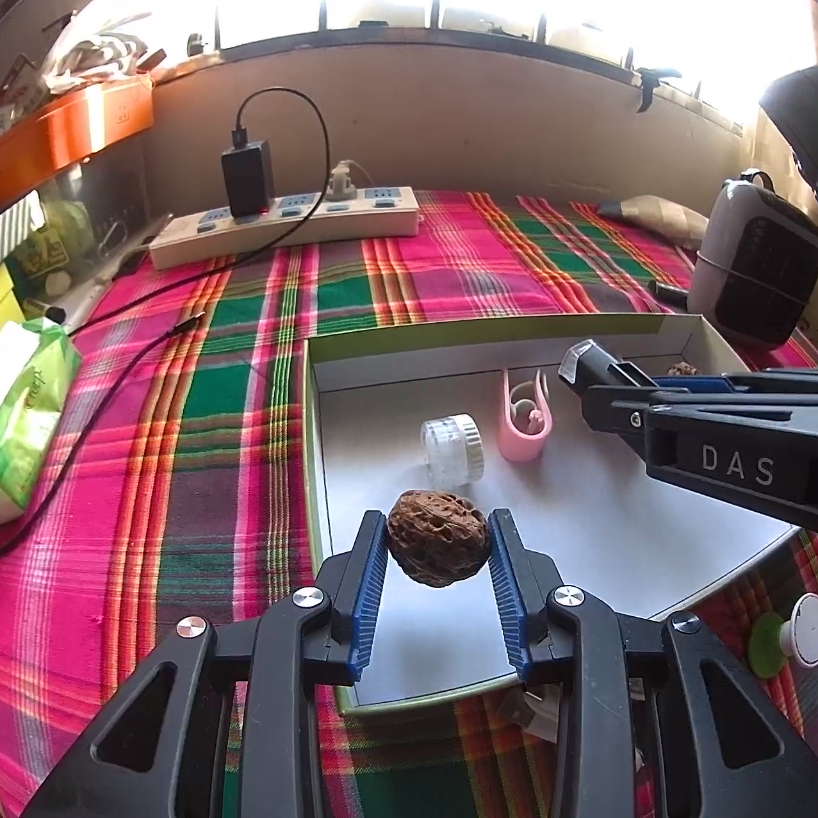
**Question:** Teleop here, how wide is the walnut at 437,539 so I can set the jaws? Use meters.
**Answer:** 0.028 meters

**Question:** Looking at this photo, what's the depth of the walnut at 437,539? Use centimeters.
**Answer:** 10.3 centimeters

